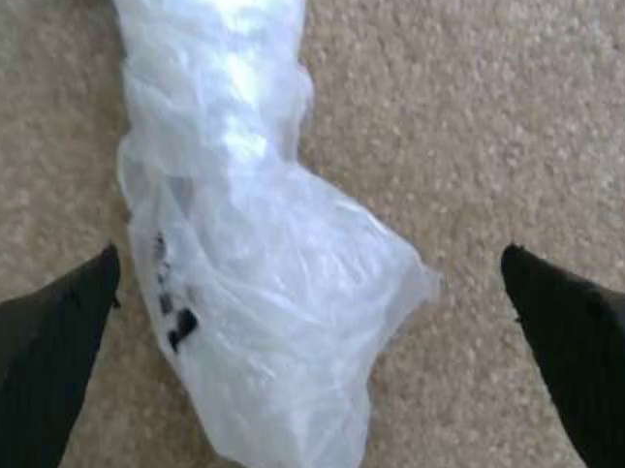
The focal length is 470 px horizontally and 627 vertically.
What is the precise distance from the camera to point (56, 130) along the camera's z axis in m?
0.150

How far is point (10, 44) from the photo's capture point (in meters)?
0.154

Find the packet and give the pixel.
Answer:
[244,236]

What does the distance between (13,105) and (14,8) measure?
29 mm

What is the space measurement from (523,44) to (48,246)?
0.197m

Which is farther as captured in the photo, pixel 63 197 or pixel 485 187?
pixel 485 187

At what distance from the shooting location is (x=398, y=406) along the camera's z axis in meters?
0.156

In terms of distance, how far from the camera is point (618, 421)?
90mm

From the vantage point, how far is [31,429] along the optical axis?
0.078m

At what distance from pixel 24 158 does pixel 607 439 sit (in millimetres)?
166

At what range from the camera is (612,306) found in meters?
0.095

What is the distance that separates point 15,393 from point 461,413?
13.5cm

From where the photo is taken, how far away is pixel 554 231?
0.189 metres

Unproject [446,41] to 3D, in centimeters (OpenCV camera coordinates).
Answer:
(5.5, -6.0, 20.1)

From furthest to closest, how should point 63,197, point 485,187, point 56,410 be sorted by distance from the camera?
point 485,187 > point 63,197 > point 56,410

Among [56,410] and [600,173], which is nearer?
[56,410]

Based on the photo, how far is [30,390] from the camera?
0.078 metres

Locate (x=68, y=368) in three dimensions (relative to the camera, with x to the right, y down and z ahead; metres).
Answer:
(-0.051, 0.021, 0.092)
